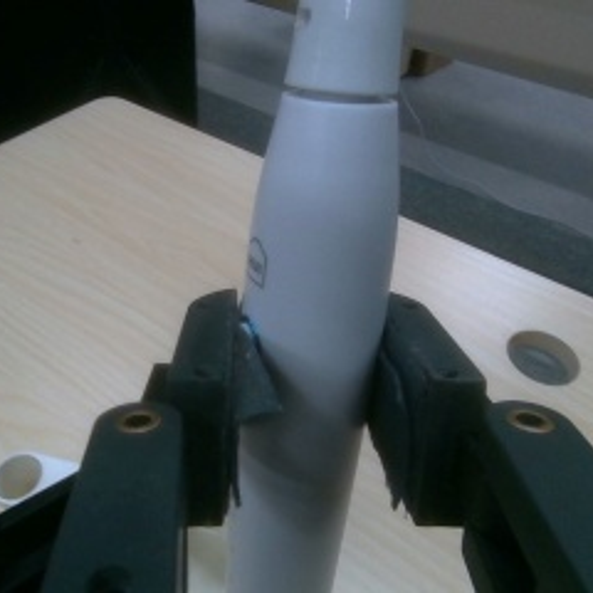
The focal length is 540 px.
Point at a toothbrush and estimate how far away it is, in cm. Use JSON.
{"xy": [322, 275], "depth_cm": 8.6}
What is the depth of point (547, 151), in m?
1.736
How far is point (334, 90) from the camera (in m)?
0.081
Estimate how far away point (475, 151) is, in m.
1.725
